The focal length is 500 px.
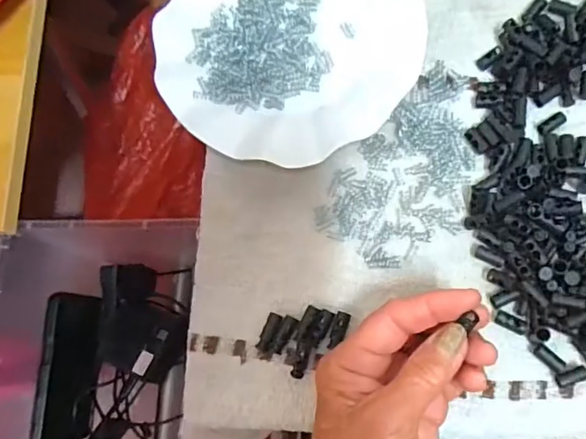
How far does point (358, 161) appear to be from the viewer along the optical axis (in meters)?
0.338

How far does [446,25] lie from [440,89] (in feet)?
0.178

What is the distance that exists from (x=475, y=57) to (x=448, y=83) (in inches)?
1.17

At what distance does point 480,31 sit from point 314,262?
20.5 centimetres

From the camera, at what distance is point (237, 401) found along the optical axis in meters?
0.314

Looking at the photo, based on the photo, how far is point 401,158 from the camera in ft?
1.092

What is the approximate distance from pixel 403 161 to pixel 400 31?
3.53 inches

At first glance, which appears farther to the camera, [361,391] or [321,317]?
[321,317]

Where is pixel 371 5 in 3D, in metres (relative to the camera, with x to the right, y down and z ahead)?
(0.057, -0.152, 0.357)

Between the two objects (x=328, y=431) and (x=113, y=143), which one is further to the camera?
(x=113, y=143)

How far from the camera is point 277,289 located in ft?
1.078

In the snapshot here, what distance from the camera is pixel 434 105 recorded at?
34.0 cm

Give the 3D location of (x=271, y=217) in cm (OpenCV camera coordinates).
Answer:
(-1.3, -0.1, 34.1)

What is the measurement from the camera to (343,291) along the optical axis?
1.044 feet

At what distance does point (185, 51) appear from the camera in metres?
0.370

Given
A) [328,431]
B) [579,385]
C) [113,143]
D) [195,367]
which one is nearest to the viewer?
[328,431]

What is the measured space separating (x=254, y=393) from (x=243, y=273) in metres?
0.077

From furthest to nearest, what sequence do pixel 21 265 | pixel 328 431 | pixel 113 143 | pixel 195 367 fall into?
pixel 113 143 > pixel 21 265 > pixel 195 367 > pixel 328 431

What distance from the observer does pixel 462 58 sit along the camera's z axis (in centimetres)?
34.9

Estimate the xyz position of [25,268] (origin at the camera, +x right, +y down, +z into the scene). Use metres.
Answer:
(-0.278, 0.053, 0.571)

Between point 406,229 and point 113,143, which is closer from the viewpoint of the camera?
point 406,229

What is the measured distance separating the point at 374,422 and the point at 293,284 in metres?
0.119

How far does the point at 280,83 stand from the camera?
14.16 inches
